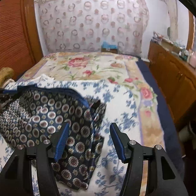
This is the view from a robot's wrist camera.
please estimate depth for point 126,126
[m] I'd say 0.188 m.
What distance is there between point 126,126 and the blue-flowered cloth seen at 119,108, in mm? Roughly 48 mm in a straight line.
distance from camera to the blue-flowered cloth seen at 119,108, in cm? The camera is 22.0 cm from the blue-flowered cloth seen at 119,108.
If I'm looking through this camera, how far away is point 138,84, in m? Maybe 0.732 m.
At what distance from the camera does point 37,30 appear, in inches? Depth: 51.2 in.
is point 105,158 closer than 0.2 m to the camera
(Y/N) Y.
